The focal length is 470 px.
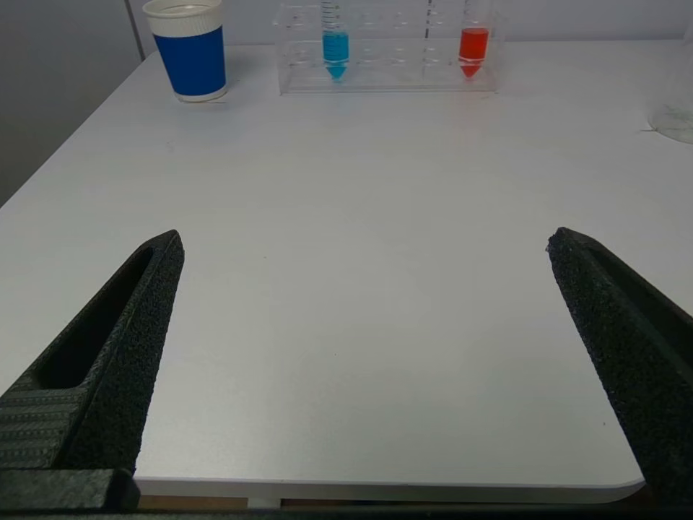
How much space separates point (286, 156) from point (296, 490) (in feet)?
0.953

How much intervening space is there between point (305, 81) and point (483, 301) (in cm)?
36.5

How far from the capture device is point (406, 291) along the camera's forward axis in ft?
0.963

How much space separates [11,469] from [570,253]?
115mm

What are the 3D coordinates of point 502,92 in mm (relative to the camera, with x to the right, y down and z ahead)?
(171, -184, 514)

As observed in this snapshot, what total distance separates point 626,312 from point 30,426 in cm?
10.3

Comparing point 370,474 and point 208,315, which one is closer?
point 370,474

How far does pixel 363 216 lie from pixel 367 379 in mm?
142

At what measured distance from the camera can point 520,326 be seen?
271 mm

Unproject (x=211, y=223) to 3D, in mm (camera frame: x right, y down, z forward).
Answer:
(-102, -27, 348)

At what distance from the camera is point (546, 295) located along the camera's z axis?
28.9cm

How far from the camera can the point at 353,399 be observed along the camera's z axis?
0.238m

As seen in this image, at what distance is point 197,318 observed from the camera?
0.916 feet

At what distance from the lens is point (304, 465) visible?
0.212 meters

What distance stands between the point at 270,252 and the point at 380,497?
171 millimetres

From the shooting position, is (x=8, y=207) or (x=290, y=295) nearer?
(x=290, y=295)

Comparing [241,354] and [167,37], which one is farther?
[167,37]

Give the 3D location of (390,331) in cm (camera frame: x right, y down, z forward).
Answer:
(2.5, 4.1, 27.0)

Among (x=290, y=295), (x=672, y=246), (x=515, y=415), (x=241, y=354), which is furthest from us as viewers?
(x=672, y=246)

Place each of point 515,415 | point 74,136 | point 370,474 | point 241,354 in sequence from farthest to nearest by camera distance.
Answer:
point 74,136, point 241,354, point 515,415, point 370,474

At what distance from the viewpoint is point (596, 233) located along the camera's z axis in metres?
0.332

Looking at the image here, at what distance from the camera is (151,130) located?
18.27 inches

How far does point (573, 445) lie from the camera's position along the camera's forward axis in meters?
0.218
